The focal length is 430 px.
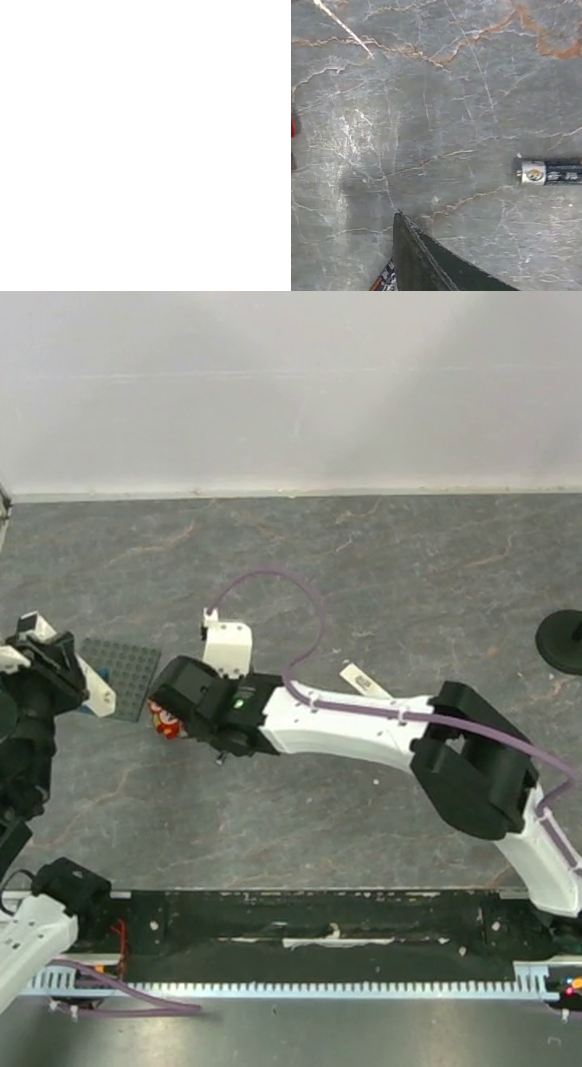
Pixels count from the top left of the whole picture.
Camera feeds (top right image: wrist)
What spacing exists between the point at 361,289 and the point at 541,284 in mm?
80

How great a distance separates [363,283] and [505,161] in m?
0.086

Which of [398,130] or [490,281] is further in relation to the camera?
[398,130]

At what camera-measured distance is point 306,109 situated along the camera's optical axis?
0.195 metres

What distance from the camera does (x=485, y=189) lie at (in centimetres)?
19.6

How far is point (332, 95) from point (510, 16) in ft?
0.267

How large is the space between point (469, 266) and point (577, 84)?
0.380 feet

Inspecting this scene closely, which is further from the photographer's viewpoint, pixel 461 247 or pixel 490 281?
pixel 461 247

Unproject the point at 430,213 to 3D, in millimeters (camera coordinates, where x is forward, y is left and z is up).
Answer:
(197, 3, -31)

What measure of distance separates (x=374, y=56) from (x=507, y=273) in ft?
0.368

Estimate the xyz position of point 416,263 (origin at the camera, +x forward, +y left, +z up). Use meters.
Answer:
(0.100, 0.005, -0.027)

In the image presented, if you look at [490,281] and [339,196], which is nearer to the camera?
[490,281]

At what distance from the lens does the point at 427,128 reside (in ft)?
0.638

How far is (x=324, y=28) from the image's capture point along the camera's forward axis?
19.2 cm

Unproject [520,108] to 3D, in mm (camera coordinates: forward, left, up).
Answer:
(193, -33, 15)

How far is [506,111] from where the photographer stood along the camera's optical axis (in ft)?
0.634

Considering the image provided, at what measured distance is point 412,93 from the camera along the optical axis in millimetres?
193

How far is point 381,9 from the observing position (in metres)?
0.191

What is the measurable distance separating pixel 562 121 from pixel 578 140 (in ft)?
0.033

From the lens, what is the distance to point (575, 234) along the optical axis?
7.74 inches

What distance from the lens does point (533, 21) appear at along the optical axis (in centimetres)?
19.0
